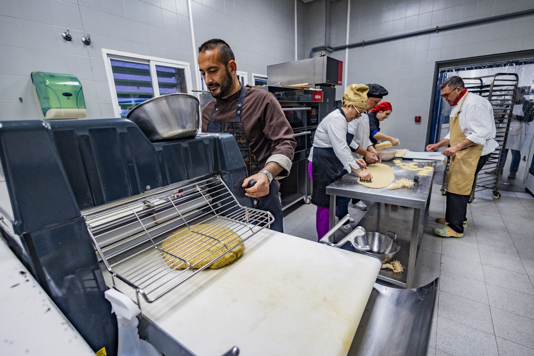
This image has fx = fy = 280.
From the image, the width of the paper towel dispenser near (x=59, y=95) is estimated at 32 centimetres.
